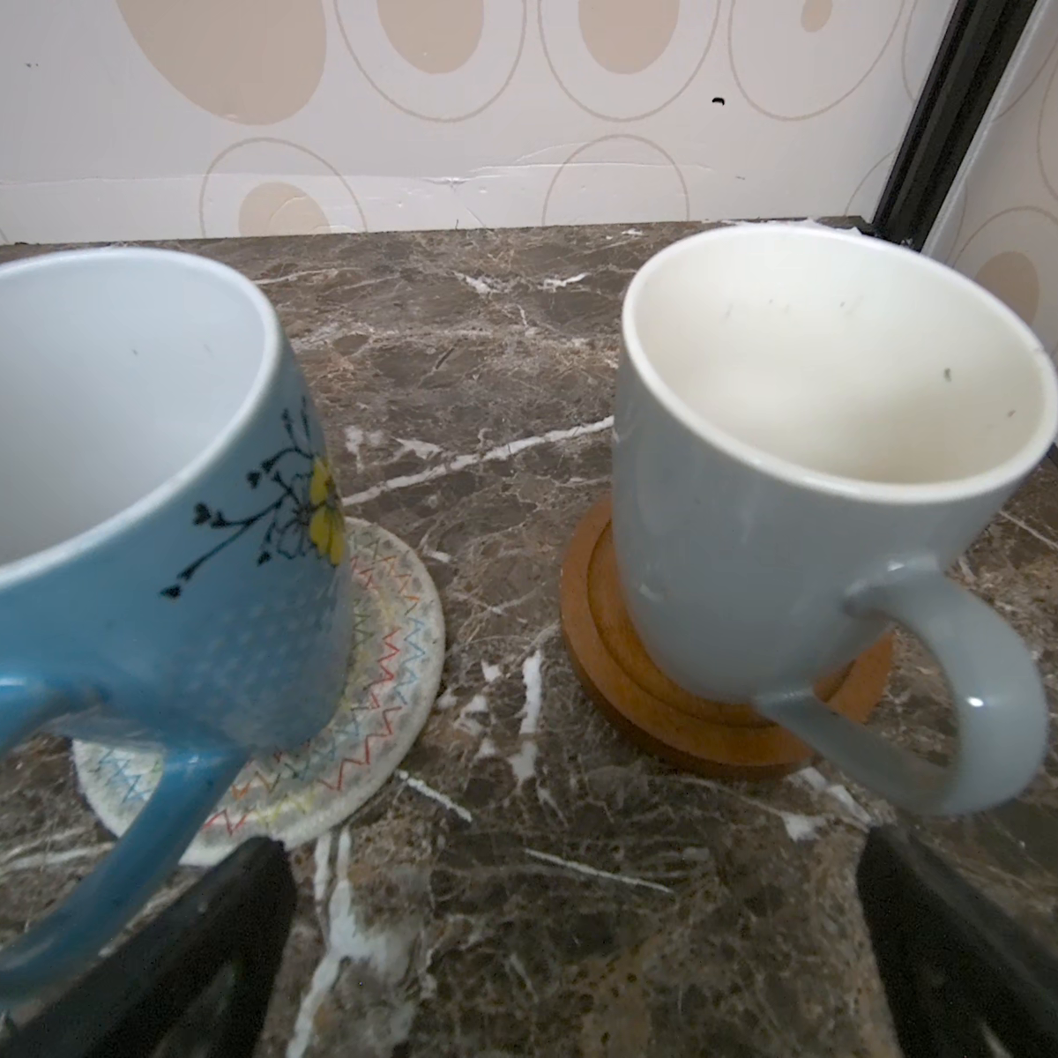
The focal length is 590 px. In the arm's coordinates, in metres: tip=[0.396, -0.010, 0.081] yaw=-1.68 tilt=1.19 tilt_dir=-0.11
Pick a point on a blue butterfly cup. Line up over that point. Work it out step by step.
Blue butterfly cup: pixel (33, 487)
Spot straight below the gripper: (567, 939)
Offset right in the picture: about -0.116 m
Offset up in the picture: about 0.066 m
Picture right, in the arm's axes = (cos(yaw), sin(yaw)) = (cos(-1.68), sin(-1.68)) = (-0.109, -0.994)
Picture up, in the arm's axes = (-sin(yaw), cos(yaw)) = (0.994, -0.109)
Move = offset right * picture right + offset up * picture up = -0.116 * (-0.109, -0.994) + 0.066 * (0.994, -0.109) = (0.078, 0.108) m
New position = tip + move = (0.396, -0.010) + (0.078, 0.108) = (0.474, 0.098) m
Length of the move = sqrt(0.078^2 + 0.108^2) = 0.133 m
Lined up already (within 0.02 m)? 0.133 >= 0.02, so no
